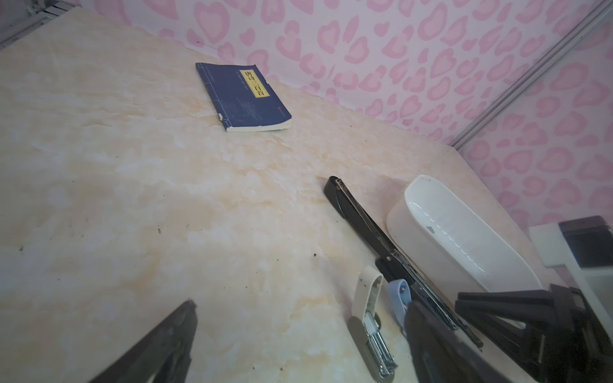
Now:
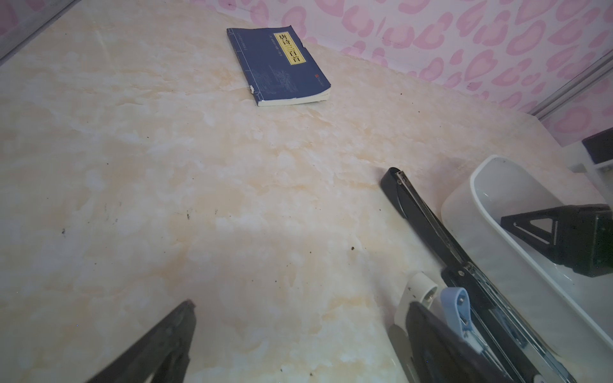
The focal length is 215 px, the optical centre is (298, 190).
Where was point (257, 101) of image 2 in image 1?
[225, 127]
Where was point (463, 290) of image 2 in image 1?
[403, 281]
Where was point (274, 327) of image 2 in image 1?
[246, 329]
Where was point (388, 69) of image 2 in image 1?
[339, 105]
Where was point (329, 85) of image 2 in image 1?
[290, 116]
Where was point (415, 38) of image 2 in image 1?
[359, 82]
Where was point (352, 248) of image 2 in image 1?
[315, 255]
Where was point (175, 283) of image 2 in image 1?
[147, 294]
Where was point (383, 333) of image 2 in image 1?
[344, 327]
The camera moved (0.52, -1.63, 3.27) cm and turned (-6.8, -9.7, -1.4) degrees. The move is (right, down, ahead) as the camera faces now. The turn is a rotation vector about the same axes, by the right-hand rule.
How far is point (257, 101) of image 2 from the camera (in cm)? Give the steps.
Match in image 1: (225, 127)
Lens distortion: small
With the camera's turn undone = (225, 127) rotated by (6.8, 9.7, 1.4) degrees = (263, 100)
Parallax in x = 263 - 257 = 6 px, too small to triangulate
Depth: about 32.7 cm
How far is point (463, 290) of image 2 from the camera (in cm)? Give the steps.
Match in image 1: (403, 281)
Lens distortion: small, but non-square pixels can throw off triangulation
Depth: about 21.4 cm
